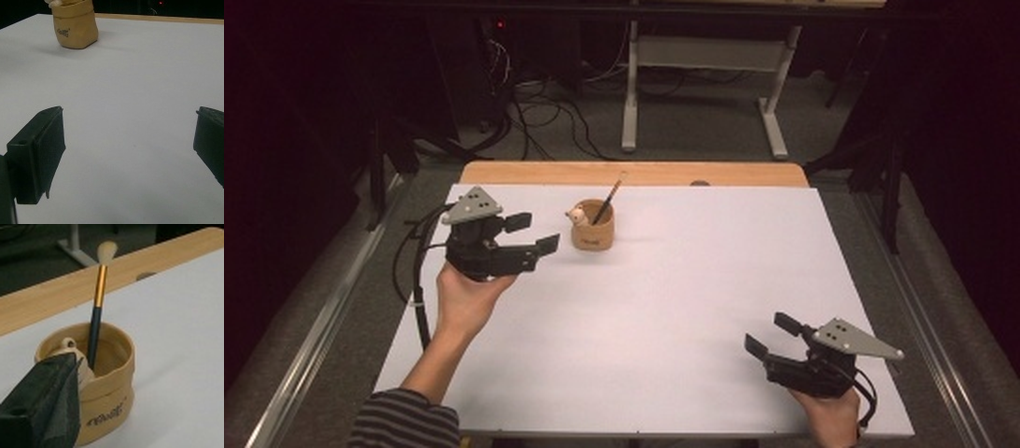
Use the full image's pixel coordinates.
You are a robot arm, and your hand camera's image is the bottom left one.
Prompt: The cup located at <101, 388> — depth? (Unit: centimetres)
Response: 26.5 cm.

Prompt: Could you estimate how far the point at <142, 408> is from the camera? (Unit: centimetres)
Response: That's 33.4 cm.

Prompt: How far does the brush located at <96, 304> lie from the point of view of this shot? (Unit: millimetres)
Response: Estimated at 293 mm.

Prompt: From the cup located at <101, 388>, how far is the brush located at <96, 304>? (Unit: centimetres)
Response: The distance is about 7.1 cm.

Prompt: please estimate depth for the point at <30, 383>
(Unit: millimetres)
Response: The camera is 84 mm from the point at <30, 383>.

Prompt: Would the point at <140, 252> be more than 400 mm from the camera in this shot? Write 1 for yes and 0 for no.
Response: 1

